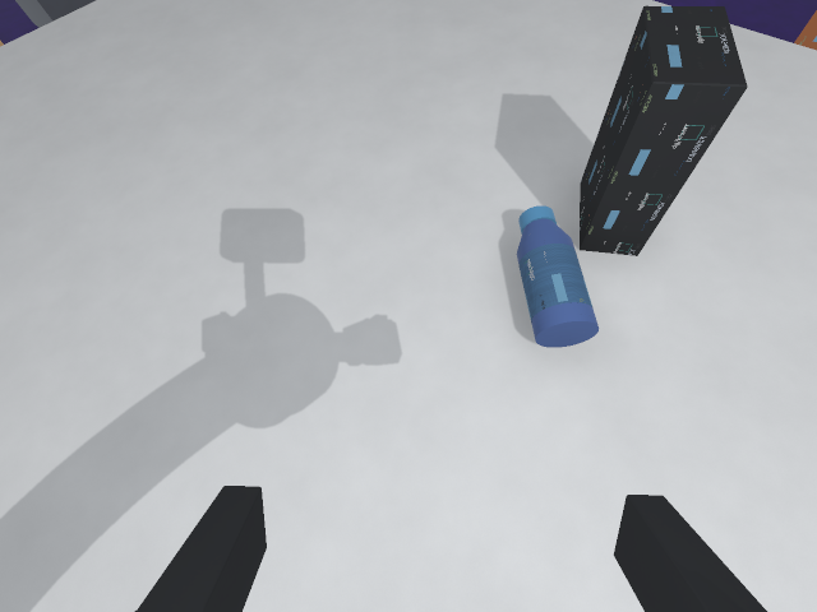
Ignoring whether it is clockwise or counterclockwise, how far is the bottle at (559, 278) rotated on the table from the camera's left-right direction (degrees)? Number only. 87
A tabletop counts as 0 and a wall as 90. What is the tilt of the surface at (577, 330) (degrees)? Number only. 90
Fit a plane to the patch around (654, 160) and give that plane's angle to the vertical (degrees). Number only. 0
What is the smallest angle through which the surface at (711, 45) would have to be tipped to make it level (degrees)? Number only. 0
